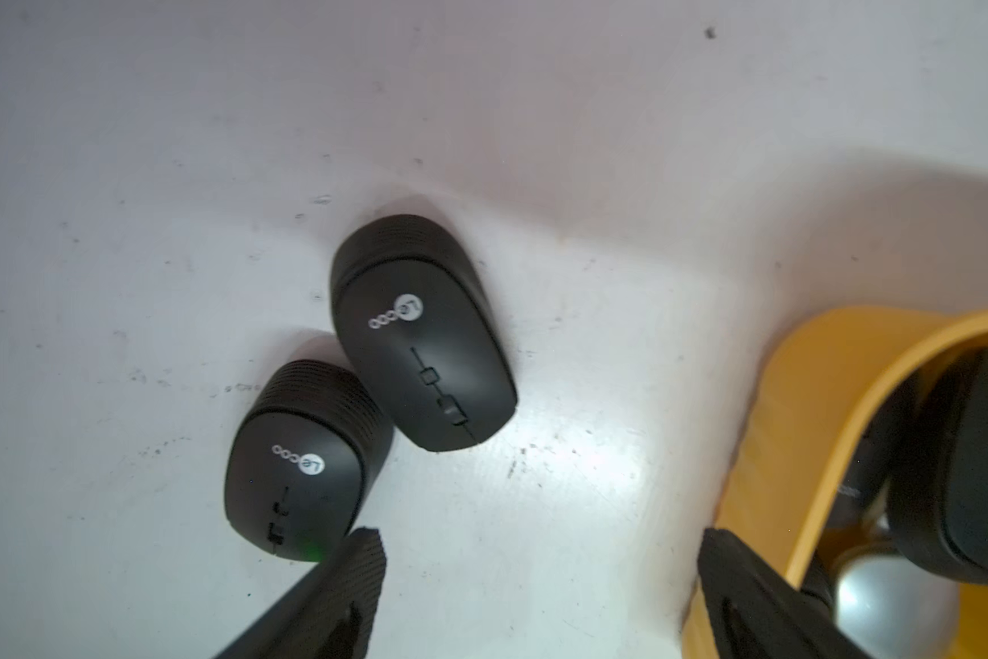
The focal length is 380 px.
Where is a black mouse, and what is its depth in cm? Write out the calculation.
Position in the image: (409, 302)
Edges: (371, 222), (467, 447)
Span in pixels = √((467 - 371)² + (447 - 222)²) = 245 px
Actual span ≈ 9.7 cm
Distance = focal length · actual span / span in pixels = 380 · 9.7 / 245 = 15.0 cm
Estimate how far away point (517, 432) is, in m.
0.189
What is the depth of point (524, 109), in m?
0.154
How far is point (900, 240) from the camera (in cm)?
17.4
